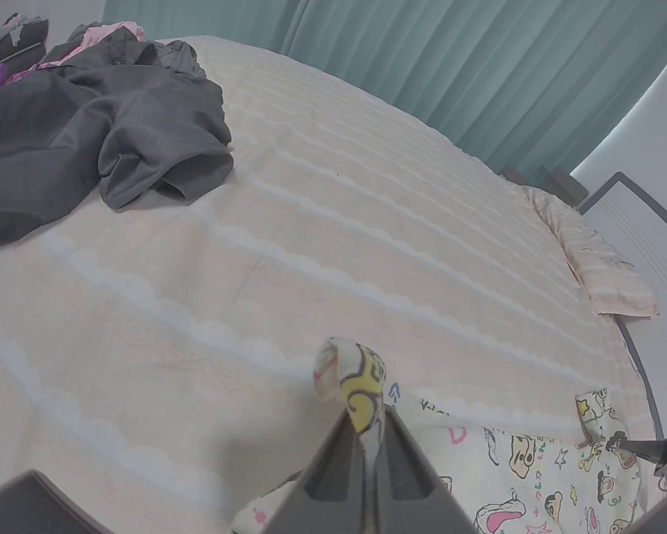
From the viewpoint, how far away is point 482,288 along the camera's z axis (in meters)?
0.261

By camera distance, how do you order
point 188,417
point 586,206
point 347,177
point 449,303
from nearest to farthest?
point 188,417, point 449,303, point 347,177, point 586,206

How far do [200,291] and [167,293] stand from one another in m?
0.020

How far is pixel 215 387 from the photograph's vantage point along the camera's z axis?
0.114 m

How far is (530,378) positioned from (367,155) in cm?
39.1

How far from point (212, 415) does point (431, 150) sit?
2.337ft

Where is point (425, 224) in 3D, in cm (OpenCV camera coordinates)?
(11.9, -5.7, 30.2)

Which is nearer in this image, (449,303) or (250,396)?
(250,396)

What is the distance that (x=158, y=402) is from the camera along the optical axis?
98mm

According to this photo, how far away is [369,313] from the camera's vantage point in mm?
179

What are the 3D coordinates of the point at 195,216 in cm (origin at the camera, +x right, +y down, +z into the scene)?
(-10.7, -3.9, 17.6)

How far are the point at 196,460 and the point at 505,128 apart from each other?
157.3 centimetres

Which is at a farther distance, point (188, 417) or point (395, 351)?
point (395, 351)

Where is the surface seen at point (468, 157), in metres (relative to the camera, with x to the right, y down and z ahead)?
(0.519, -0.443, 0.820)

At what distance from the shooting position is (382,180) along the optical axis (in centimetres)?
33.8

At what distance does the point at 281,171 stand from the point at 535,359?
37.0cm

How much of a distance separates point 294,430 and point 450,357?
0.137 meters

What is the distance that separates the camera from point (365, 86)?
1.054 meters

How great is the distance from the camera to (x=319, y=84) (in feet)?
2.073

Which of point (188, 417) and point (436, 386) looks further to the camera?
point (436, 386)

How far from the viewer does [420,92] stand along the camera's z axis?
1000mm

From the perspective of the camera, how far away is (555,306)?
1.077 ft

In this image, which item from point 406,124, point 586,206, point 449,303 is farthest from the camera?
point 586,206
